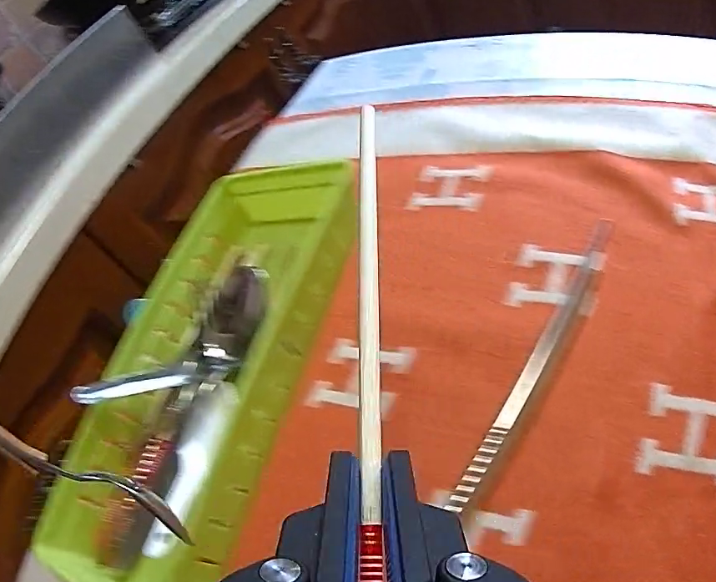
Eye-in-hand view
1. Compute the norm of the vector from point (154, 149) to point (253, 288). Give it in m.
~0.310 m.
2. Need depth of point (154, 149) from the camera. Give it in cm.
~51.7 cm.
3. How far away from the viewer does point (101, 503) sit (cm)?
~27.6 cm.
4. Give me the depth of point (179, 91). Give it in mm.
~517 mm.
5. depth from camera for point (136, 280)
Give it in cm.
~51.2 cm.
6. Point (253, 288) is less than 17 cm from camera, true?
No.
